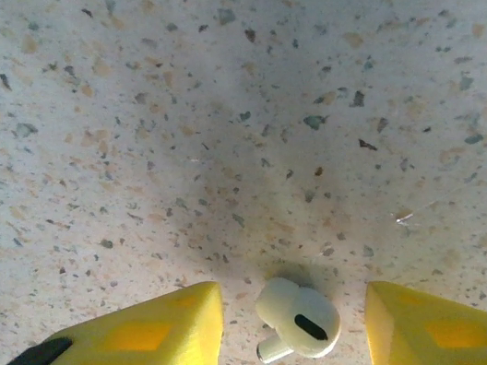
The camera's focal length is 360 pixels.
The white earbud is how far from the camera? The white earbud appears at a camera distance of 8.9 centimeters.
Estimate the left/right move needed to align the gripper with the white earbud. Seen from the wrist camera, the white earbud is offset from the fingertips by 0.1 centimeters right.
